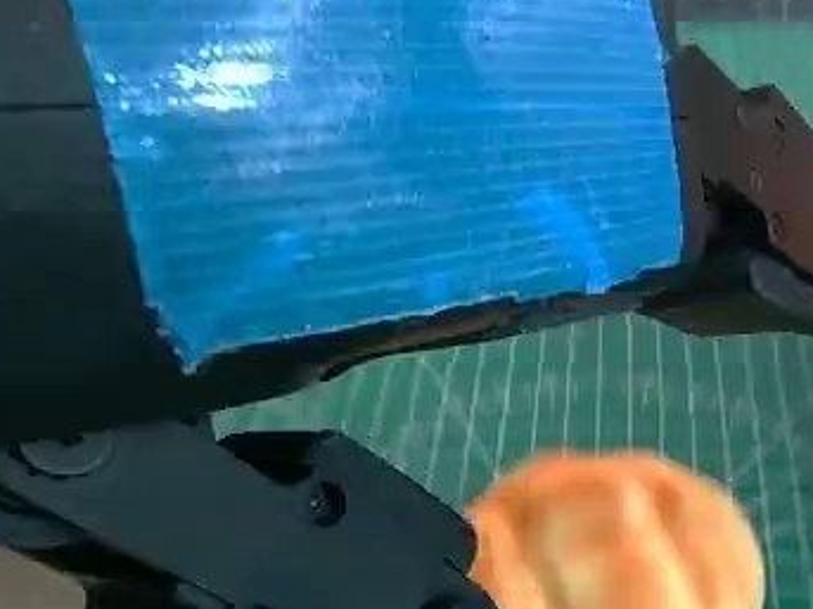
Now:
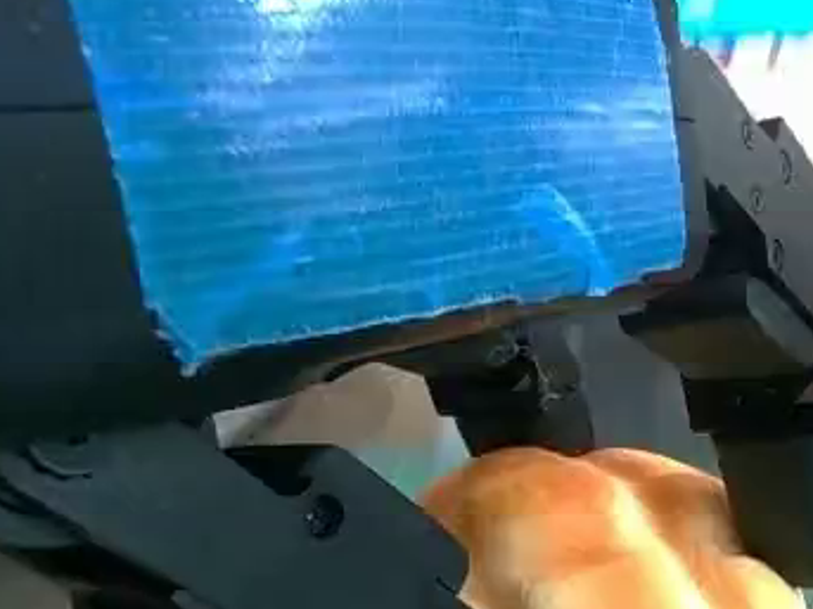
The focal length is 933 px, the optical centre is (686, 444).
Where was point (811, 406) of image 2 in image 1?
moved
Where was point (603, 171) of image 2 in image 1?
moved
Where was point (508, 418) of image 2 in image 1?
moved
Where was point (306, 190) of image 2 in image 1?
on the gripper
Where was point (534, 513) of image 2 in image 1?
moved
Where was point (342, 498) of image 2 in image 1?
on the gripper
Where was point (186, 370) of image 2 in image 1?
on the gripper
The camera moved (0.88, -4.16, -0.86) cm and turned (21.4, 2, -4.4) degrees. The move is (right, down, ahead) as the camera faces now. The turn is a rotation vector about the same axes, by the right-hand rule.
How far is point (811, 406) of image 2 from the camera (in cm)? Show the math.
Same point in image 1: it moved, so can't triangulate
Estimated depth: about 12.9 cm
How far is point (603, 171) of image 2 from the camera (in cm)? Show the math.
Same point in image 1: it moved, so can't triangulate
Estimated depth: about 7.7 cm
